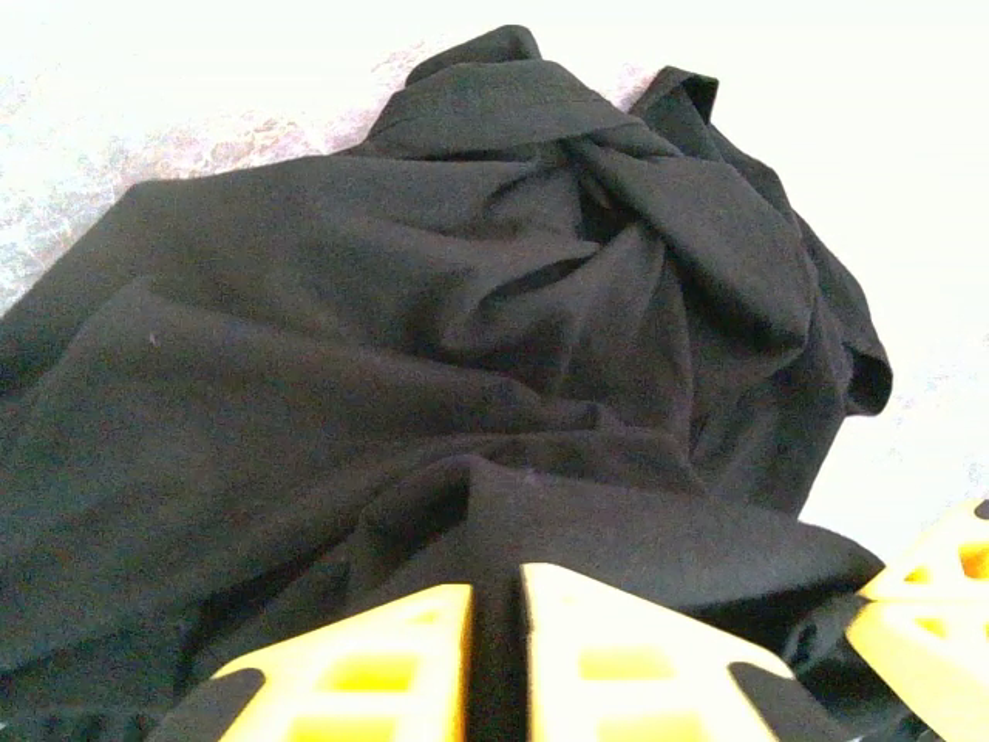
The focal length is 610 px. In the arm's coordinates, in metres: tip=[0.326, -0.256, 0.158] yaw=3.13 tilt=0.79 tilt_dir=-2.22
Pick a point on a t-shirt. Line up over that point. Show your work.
T-shirt: pixel (387, 309)
Where the gripper would land: (494, 597)
Offset right in the image ≈ 0.019 m (measured in the arm's xy plane; from this camera angle, the point appears left of the landing spot)
Offset up in the image ≈ 0.071 m
Image right, in the arm's axes = (cos(yaw), sin(yaw)) = (cos(3.13), sin(3.13)) = (-1.000, 0.012)
Image up, in the arm's axes = (-sin(yaw), cos(yaw)) = (-0.012, -1.000)
Move = offset right × image right + offset up × image up = 0.019 × (-1.000, 0.012) + 0.071 × (-0.012, -1.000) = (-0.020, -0.071) m
New position = tip + move = (0.326, -0.256) + (-0.020, -0.071) = (0.306, -0.327) m
Distance to move = √((-0.020)² + (-0.071)²) = 0.074 m
Lined up already (within 0.02 m)? 0.074 ≥ 0.02, so no
